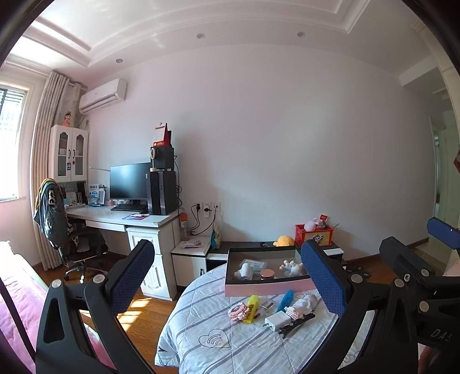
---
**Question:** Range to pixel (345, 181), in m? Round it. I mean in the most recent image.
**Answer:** 1.5 m

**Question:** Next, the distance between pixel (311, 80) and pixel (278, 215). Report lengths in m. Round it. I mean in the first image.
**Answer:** 1.5 m

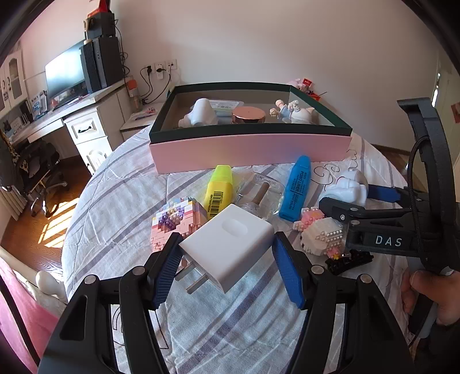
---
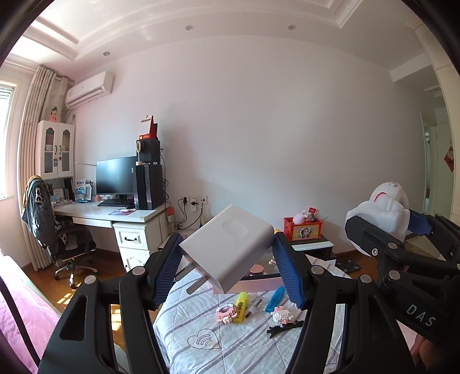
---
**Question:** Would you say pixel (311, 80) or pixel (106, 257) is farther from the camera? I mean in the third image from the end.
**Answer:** pixel (106, 257)

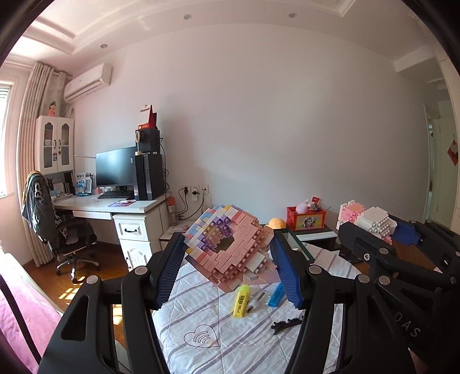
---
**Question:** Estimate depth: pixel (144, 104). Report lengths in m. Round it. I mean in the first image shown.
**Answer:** 1.7 m

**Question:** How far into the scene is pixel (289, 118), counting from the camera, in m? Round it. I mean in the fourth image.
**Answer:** 1.5 m

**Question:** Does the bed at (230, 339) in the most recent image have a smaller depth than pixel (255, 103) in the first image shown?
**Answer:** yes

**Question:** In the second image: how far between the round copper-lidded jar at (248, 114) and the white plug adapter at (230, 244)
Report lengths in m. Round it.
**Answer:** 0.2 m

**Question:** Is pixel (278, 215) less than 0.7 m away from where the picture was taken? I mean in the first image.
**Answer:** no

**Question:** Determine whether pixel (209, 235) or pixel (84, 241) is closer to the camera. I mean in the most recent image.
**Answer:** pixel (209, 235)

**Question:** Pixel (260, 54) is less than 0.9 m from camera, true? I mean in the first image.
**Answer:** no

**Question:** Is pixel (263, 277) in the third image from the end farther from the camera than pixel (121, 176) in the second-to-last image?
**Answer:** no

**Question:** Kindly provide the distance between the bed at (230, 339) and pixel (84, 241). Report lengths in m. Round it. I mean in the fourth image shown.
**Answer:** 1.7 m

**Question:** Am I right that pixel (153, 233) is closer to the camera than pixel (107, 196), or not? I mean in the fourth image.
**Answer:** yes

